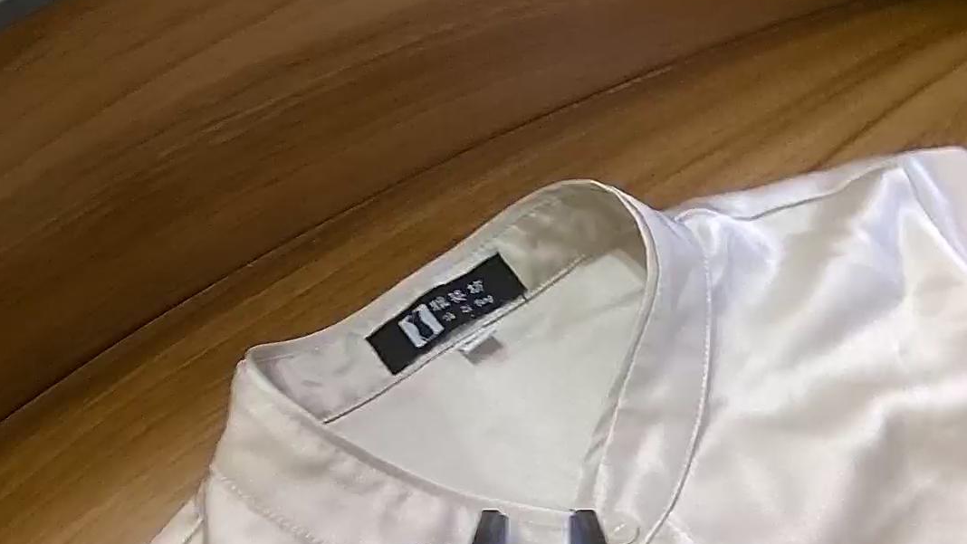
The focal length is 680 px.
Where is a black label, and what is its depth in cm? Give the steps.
Position in the image: (448, 313)
Edge pixels: (375, 354), (514, 272)
Apparent size = √((514 - 375)² + (354 - 272)²) = 161 px
True size ≈ 5.3 cm
Distance = focal length × true size / apparent size = 680 × 5.3 / 161 = 22.4 cm
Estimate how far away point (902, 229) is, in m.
0.247
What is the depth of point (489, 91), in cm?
25.8
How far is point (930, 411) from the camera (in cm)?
20.3
